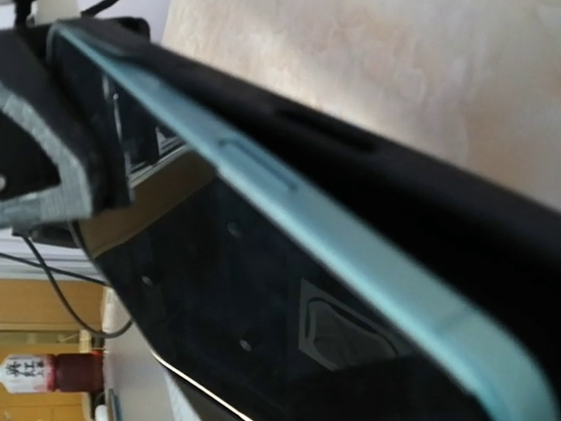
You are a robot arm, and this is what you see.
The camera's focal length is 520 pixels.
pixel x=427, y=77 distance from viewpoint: 6.7 inches
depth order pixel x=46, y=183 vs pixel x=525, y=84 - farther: pixel x=46, y=183
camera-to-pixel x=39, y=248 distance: 30.8 inches
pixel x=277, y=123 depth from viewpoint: 3.3 inches
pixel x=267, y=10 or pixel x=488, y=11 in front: pixel x=488, y=11
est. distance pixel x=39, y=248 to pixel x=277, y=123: 31.6 inches
